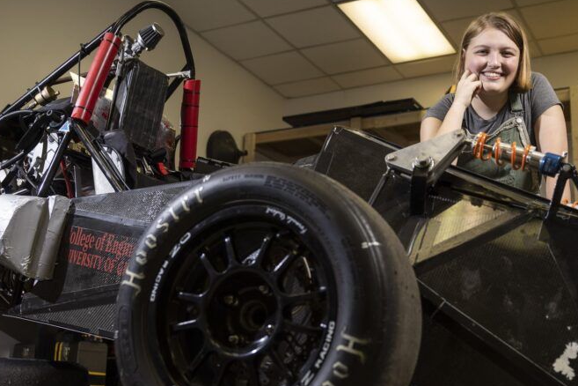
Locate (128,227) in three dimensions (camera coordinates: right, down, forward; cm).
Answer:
(-44, 10, 206)

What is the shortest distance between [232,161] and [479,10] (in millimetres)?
2554

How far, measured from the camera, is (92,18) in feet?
19.9

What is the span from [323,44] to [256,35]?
0.66 m

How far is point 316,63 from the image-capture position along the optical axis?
7849 millimetres

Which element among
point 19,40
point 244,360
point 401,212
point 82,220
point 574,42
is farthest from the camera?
point 574,42

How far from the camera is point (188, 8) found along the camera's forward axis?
6.79 metres

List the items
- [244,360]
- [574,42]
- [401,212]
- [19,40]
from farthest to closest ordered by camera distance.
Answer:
1. [574,42]
2. [19,40]
3. [401,212]
4. [244,360]

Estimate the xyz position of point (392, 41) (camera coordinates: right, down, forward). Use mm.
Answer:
(1007, -1459, 7284)

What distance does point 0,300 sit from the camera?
2435mm

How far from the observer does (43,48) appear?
18.0 ft

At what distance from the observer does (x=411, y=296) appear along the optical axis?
1.31 metres

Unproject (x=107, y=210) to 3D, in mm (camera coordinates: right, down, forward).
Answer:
(-511, 49, 2121)

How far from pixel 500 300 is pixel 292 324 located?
0.52 metres

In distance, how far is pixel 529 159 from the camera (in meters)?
1.62

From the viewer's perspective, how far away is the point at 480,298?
5.30ft

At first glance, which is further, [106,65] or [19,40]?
[19,40]

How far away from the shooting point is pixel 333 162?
1.87 metres

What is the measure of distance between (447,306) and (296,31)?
5.82 metres

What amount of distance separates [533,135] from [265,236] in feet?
3.75

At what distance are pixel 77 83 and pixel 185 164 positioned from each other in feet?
1.82

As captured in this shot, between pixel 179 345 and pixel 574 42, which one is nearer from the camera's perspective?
pixel 179 345
